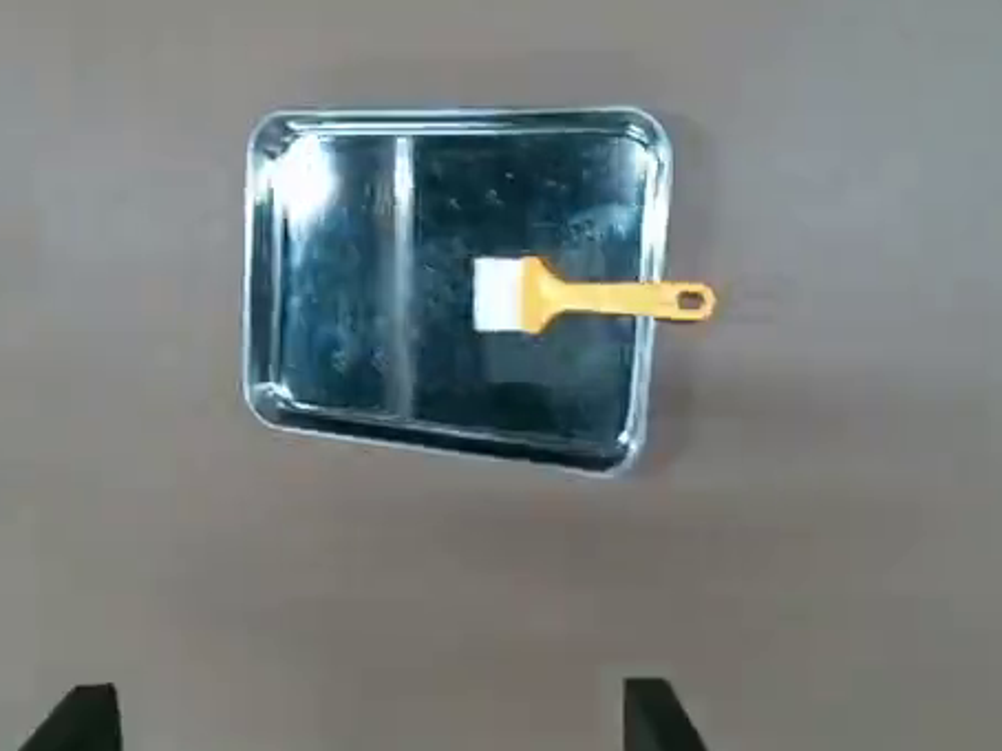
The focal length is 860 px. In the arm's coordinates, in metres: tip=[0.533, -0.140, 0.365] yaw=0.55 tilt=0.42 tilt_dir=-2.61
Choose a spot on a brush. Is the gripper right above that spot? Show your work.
Brush: pixel (519, 294)
Going straight down, the gripper lands at: (672, 414)
Offset right in the image ≈ -0.088 m
Offset up in the image ≈ 0.068 m
Image right, in the arm's axes = (cos(yaw), sin(yaw)) = (cos(0.55), sin(0.55)) = (0.853, 0.523)
Image up, in the arm's axes = (-sin(yaw), cos(yaw)) = (-0.523, 0.853)
Move = offset right * image right + offset up * image up = -0.088 * (0.853, 0.523) + 0.068 * (-0.523, 0.853) = (-0.111, 0.012) m
New position = tip + move = (0.533, -0.140) + (-0.111, 0.012) = (0.422, -0.128) m
Distance to move = sqrt((-0.111)^2 + 0.012^2) = 0.112 m
Lined up (within 0.02 m)? 0.112 >= 0.02, so no
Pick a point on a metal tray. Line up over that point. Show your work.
Metal tray: pixel (376, 206)
Going straight down, the gripper lands at: (672, 414)
Offset right in the image ≈ -0.184 m
Offset up in the image ≈ 0.125 m
Image right, in the arm's axes = (cos(yaw), sin(yaw)) = (cos(0.55), sin(0.55)) = (0.853, 0.523)
Image up, in the arm's axes = (-sin(yaw), cos(yaw)) = (-0.523, 0.853)
Move = offset right * image right + offset up * image up = -0.184 * (0.853, 0.523) + 0.125 * (-0.523, 0.853) = (-0.222, 0.010) m
New position = tip + move = (0.533, -0.140) + (-0.222, 0.010) = (0.311, -0.130) m
Distance to move = sqrt((-0.222)^2 + 0.010^2) = 0.222 m
Lined up to begin with (within 0.02 m)? 0.222 >= 0.02, so no
